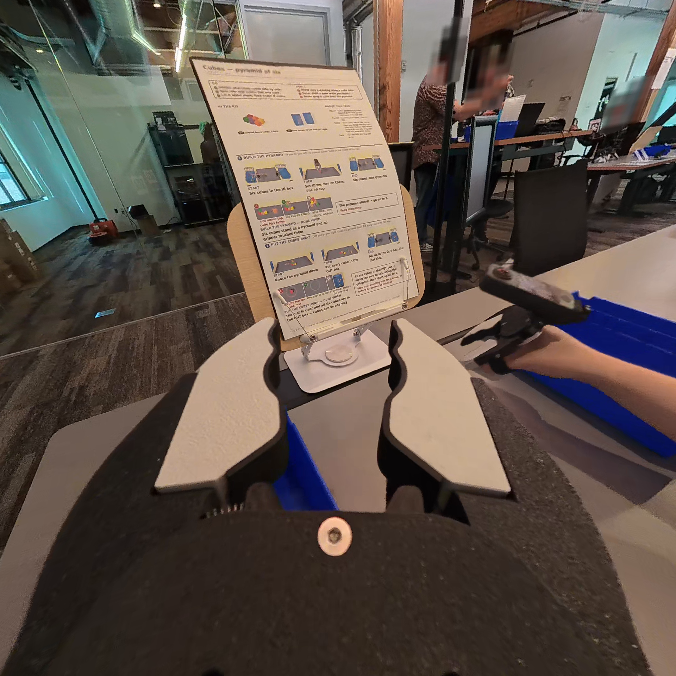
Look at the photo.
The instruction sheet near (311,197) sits 452 millimetres from the camera.
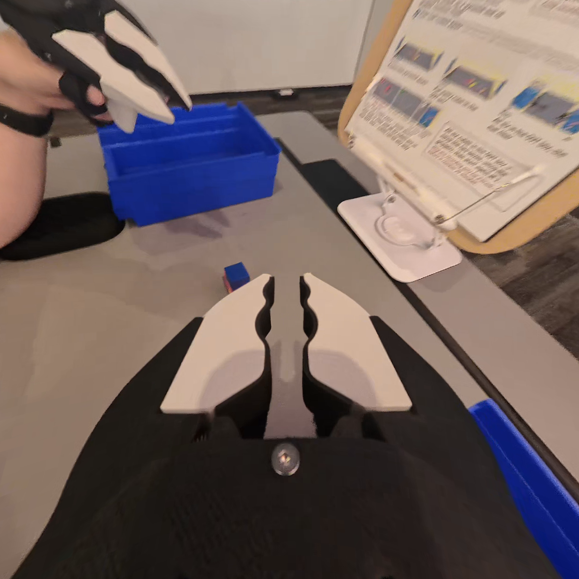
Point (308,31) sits 2412 millimetres from the camera.
